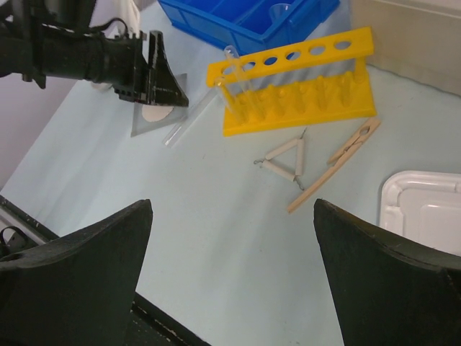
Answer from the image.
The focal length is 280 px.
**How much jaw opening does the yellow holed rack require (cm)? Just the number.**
11.3

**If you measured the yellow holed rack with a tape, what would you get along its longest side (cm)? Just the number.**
21.0

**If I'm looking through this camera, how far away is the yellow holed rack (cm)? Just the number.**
40.6

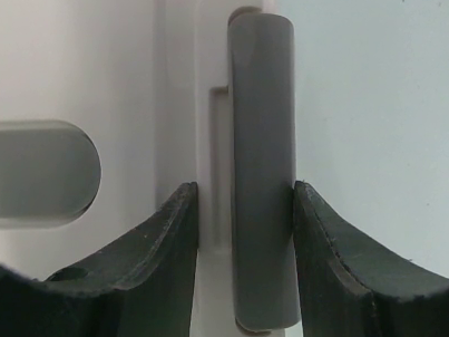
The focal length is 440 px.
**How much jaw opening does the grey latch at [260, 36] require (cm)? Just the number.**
2.2

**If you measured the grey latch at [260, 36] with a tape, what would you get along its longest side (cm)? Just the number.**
10.9

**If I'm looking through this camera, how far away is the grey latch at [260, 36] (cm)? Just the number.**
15.4

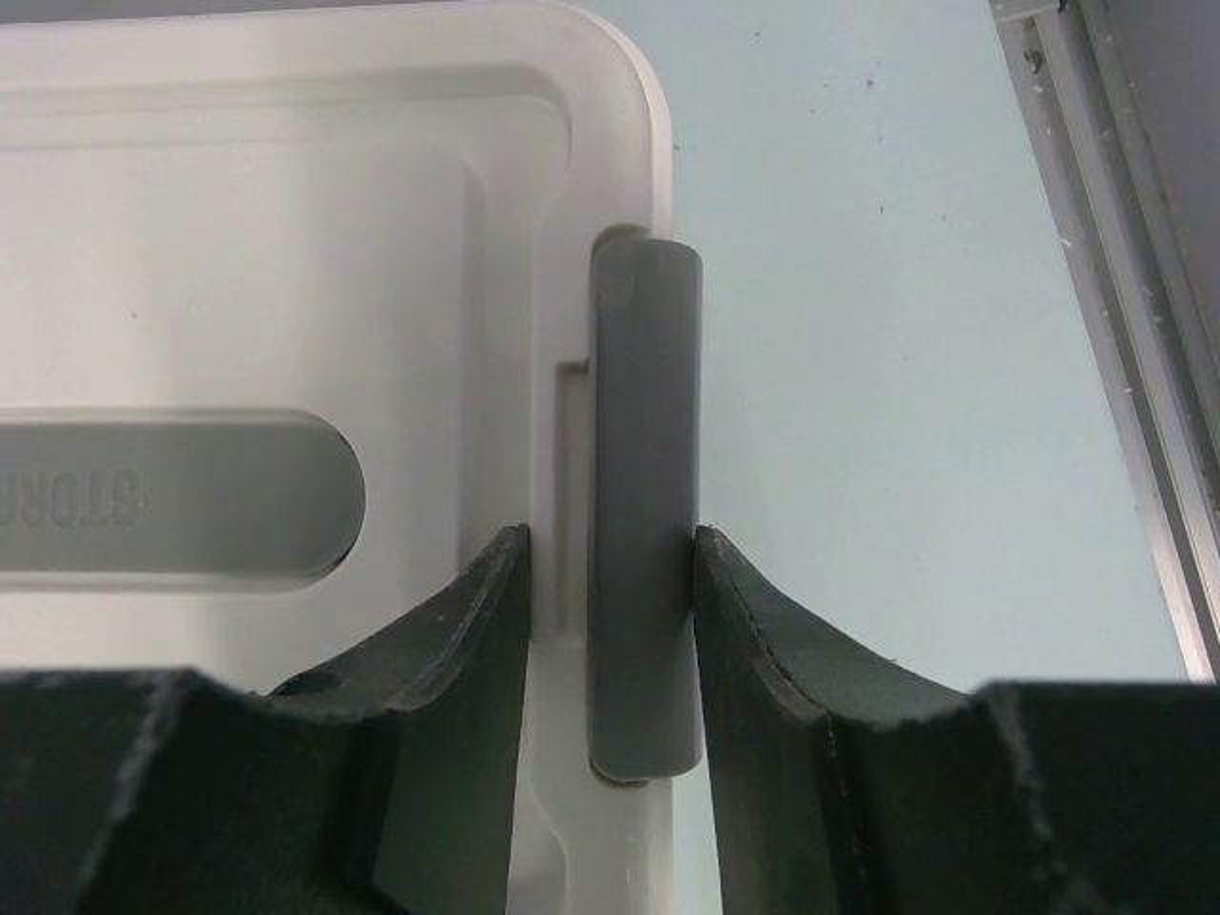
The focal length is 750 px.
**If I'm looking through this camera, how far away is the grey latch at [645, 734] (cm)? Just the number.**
14.6

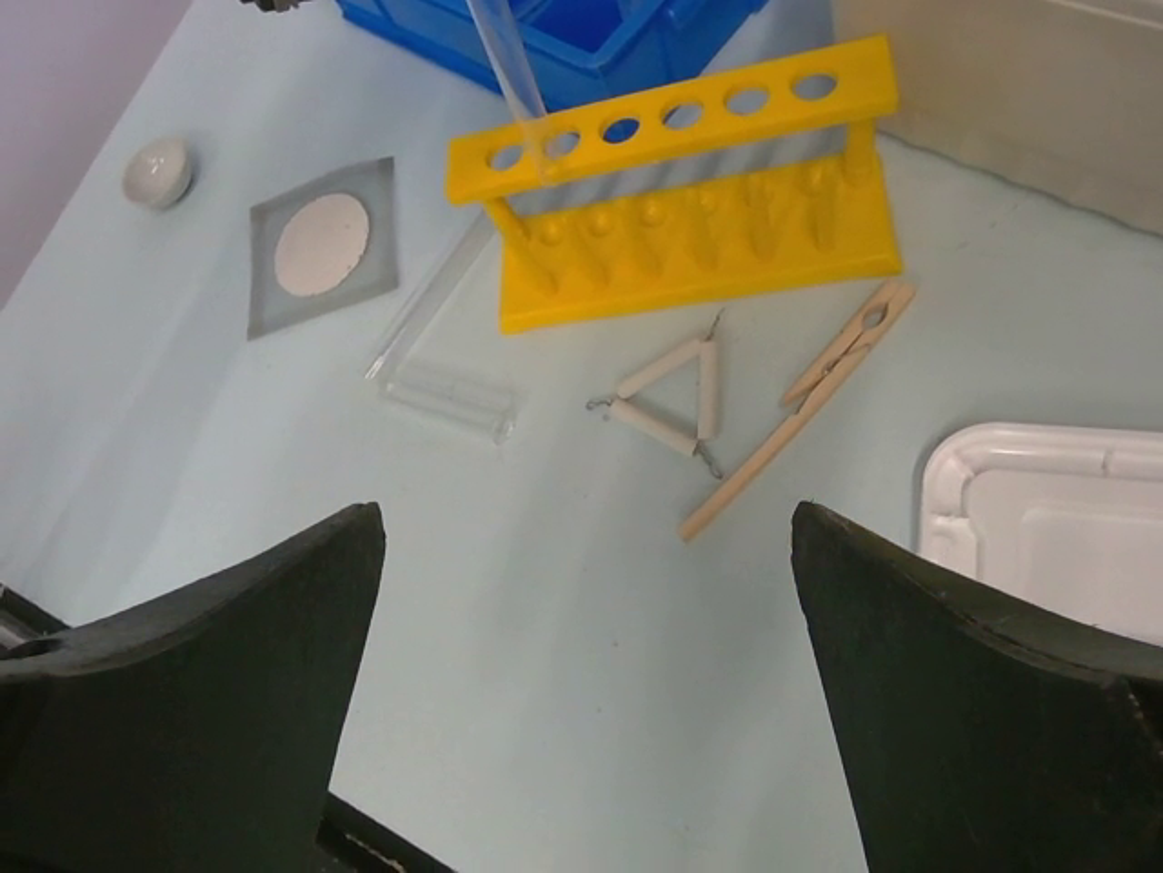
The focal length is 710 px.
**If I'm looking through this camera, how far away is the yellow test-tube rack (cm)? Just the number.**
39.7

